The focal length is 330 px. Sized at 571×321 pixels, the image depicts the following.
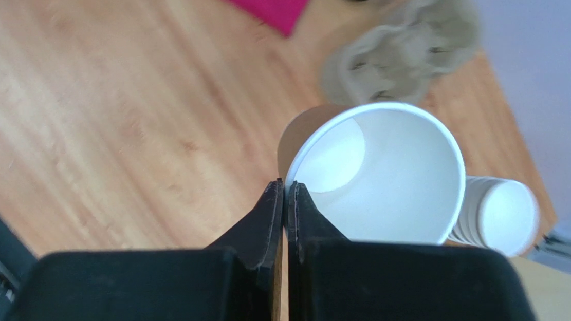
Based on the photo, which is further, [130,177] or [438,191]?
[130,177]

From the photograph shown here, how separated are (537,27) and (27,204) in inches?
27.79

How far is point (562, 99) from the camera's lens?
20.06 inches

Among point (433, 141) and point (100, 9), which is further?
point (100, 9)

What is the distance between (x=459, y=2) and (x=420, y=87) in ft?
0.42

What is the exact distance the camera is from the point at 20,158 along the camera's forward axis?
35.5 centimetres

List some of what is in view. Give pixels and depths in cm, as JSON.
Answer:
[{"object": "cup carrier", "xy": [404, 44], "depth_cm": 39.1}]

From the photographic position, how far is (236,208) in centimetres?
43.7

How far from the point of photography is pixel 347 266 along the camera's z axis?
33 millimetres

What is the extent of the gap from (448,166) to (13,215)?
1.396ft

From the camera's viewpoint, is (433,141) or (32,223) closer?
(433,141)

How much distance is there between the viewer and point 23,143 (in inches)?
13.95

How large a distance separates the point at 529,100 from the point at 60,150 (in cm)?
69.7

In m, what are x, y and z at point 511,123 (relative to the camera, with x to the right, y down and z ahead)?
(0.410, -0.067, 0.594)

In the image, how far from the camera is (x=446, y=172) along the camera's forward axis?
156 millimetres

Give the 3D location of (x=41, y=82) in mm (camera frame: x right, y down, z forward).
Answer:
(-267, -86, 356)

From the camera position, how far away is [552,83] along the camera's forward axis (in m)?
0.51

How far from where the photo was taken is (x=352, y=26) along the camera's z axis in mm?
477
